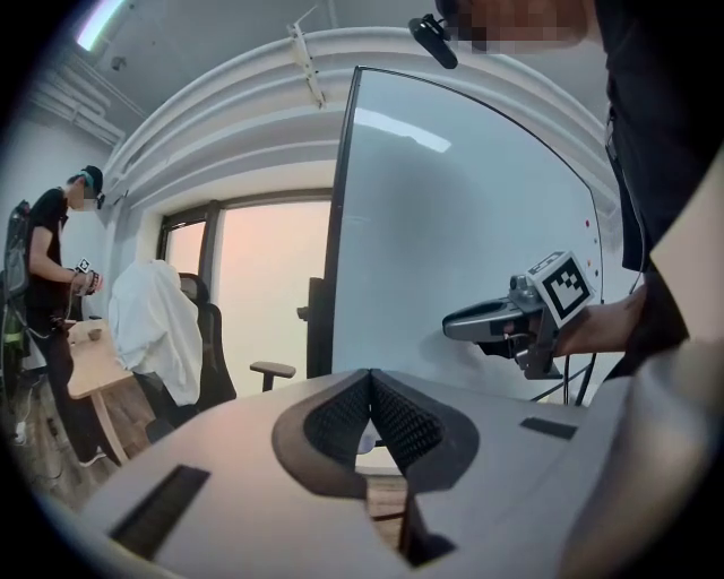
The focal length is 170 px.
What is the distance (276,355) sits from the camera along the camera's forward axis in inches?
42.56

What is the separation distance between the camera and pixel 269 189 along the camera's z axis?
3.257 ft

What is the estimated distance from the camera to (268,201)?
105.9cm

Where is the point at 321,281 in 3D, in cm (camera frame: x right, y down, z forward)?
(-6.5, -0.9, 25.1)

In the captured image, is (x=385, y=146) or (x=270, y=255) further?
(x=270, y=255)

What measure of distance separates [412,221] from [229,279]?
4.533ft

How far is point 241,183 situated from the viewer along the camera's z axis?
0.876m

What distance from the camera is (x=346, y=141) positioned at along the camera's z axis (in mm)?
256

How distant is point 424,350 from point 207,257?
157.2 centimetres

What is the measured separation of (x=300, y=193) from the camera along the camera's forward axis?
1.035 meters

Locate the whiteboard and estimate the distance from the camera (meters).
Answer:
[453, 225], 0.281 meters

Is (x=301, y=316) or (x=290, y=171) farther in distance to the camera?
(x=290, y=171)

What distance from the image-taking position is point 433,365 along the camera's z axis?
28.2 centimetres

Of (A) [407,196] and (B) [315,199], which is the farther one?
(B) [315,199]

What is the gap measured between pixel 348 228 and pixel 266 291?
105.7cm

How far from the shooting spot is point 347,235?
0.261m

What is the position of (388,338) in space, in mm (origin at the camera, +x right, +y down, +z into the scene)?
(38, 84, 272)

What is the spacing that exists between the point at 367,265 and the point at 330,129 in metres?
1.008
